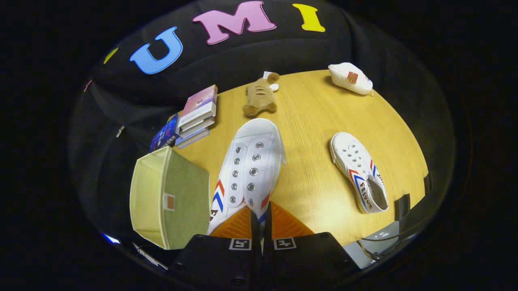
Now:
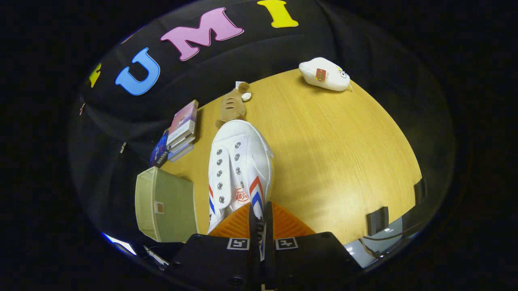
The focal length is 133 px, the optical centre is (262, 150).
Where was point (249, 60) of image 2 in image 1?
[276, 54]
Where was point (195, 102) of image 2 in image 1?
[215, 86]
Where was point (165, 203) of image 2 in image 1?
[177, 196]
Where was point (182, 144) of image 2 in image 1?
[197, 128]
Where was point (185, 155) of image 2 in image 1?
[198, 141]
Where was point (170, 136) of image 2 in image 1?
[182, 118]
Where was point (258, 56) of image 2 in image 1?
[286, 52]
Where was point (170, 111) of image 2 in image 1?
[183, 94]
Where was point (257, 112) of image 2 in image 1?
[286, 102]
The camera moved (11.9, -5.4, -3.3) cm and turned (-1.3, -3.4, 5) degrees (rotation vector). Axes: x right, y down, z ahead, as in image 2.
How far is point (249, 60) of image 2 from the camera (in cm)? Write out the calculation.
In image 1: (276, 54)
Lens distortion: too large to triangulate
Depth by eye: about 52.5 cm
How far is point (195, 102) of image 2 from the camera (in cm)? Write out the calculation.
In image 1: (215, 86)
Lens distortion: too large to triangulate
Depth by eye: about 57.5 cm
